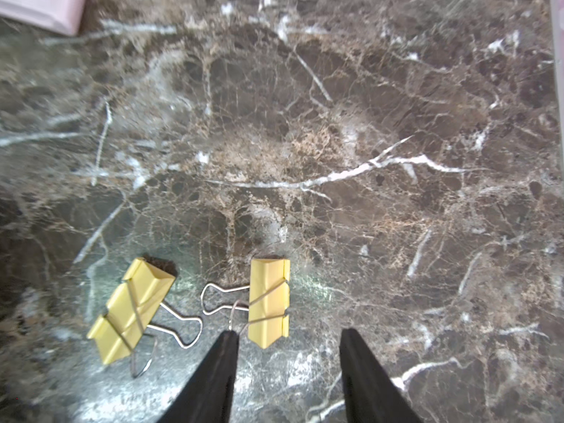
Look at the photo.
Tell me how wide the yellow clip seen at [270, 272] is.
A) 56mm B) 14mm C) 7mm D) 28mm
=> D) 28mm
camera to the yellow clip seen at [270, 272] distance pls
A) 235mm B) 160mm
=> B) 160mm
